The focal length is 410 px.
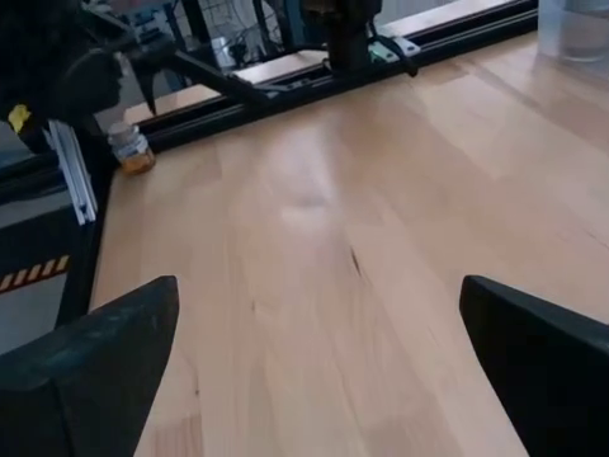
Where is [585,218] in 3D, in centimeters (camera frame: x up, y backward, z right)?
(0.7, -32.2, 21.3)

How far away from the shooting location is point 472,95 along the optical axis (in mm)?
485

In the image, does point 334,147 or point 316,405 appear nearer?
point 316,405

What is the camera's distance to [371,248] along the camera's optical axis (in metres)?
0.342

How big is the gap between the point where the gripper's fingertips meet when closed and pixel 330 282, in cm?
21.5

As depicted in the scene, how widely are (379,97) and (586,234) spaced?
0.983ft

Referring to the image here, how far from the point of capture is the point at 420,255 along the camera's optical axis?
325mm

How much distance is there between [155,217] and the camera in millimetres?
433

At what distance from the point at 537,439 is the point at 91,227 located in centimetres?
44.7

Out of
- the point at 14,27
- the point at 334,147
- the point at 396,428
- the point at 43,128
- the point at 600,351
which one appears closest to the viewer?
the point at 600,351

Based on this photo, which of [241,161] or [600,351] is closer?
[600,351]

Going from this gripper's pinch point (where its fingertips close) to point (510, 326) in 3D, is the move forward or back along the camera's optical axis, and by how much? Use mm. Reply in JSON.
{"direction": "back", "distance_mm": 20}

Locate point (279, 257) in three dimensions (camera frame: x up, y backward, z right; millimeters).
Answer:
(-25, -355, -22)

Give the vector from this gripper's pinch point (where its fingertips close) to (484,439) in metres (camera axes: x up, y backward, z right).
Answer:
(-0.095, -0.115, 0.092)

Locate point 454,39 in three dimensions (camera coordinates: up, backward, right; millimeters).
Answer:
(255, -564, 203)

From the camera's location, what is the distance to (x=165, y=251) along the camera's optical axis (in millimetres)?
388

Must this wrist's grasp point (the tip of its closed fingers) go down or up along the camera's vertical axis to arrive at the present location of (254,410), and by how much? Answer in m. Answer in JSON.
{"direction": "down", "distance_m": 0.097}

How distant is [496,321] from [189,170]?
1.472ft

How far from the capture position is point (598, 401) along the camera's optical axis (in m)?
0.069

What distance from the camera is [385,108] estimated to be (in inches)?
19.88

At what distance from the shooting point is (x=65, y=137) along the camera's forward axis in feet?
1.432

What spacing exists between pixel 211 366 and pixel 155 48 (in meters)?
0.298

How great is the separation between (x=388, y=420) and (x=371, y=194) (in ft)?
0.684

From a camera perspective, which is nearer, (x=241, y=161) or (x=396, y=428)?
(x=396, y=428)

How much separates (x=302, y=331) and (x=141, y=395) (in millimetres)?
214

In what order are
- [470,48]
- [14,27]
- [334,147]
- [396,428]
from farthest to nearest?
[470,48] → [334,147] → [14,27] → [396,428]

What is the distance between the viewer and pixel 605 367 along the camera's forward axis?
67 millimetres
